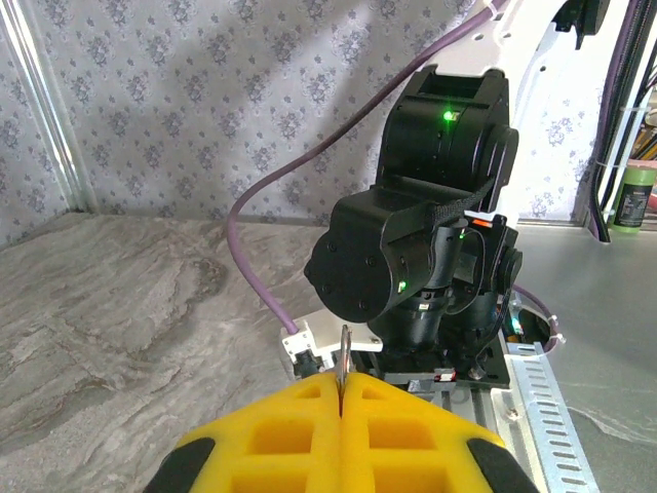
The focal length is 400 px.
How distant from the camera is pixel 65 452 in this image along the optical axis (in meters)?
0.357

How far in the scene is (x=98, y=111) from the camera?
786mm

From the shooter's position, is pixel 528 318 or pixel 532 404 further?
pixel 528 318

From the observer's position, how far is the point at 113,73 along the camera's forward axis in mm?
745

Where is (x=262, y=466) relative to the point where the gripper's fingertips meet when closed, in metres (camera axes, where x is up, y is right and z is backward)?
(0.003, -0.012, 0.034)

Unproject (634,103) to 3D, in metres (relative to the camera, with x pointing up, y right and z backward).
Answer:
(0.216, 0.453, -0.599)

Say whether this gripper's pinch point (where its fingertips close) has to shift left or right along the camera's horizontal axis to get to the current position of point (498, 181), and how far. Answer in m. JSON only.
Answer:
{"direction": "right", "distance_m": 0.103}

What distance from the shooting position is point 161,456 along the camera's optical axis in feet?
1.156

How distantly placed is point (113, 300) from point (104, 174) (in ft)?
1.385

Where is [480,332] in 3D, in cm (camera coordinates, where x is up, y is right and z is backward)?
(-9.7, 16.8, -45.7)

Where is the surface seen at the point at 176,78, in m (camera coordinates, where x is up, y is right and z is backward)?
(0.309, -0.288, -0.732)

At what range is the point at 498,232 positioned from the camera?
38.5cm

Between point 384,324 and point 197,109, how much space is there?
0.624 meters

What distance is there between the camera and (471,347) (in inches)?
17.32

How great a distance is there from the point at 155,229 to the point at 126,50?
1.072 feet

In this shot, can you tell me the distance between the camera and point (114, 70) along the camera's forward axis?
74.1 centimetres

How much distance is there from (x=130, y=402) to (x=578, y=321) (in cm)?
52.2

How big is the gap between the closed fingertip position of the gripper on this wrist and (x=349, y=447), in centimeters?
3.1

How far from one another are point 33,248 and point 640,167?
3.363 ft

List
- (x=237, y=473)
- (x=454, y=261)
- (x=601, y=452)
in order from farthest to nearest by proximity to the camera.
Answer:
(x=601, y=452) > (x=454, y=261) > (x=237, y=473)

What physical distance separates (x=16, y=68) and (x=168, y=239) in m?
0.428

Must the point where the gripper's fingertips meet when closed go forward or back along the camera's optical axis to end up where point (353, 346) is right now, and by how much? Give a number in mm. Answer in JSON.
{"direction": "forward", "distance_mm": 211}

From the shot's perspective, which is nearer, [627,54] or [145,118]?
[627,54]

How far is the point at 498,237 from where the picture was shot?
1.262 feet

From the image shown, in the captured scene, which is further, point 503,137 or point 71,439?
point 71,439

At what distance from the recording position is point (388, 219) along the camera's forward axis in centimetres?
21.4

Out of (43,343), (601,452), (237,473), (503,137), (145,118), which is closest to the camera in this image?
(237,473)
